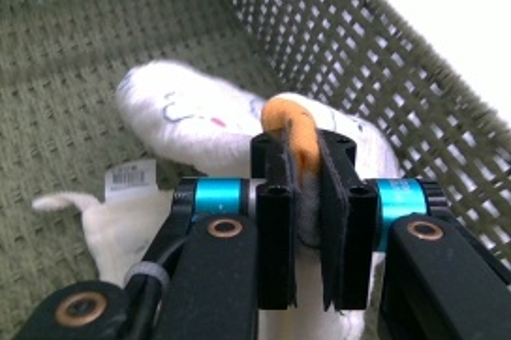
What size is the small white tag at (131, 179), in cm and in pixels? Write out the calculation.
Real size: about 2.9 cm
Edge pixels: (105, 183), (155, 176)
Size in pixels = sqrt((155 - 105)^2 + (183 - 176)^2) = 50 px
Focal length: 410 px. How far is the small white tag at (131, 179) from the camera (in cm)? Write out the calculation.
Depth = focal length * real size / size in pixels = 410 * 2.9 / 50 = 23.8 cm
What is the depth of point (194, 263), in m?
0.061
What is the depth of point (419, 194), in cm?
8.3
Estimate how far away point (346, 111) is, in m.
0.251
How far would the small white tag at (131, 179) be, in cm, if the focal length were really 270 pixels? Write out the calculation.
Depth = focal length * real size / size in pixels = 270 * 2.9 / 50 = 15.7 cm
